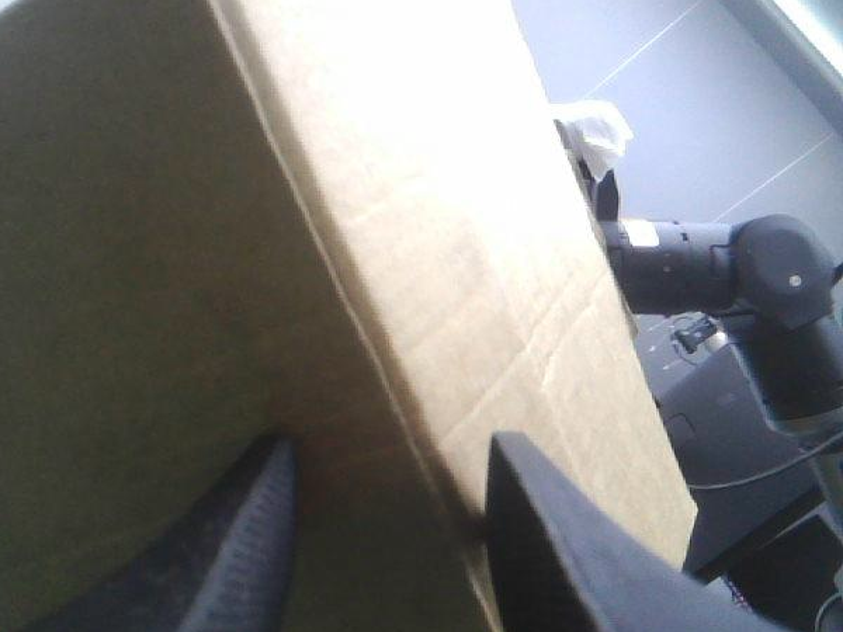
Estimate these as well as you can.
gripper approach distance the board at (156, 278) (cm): 0.7
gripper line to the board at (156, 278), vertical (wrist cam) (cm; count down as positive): -3.5
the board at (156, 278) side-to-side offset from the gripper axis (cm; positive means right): -3.9
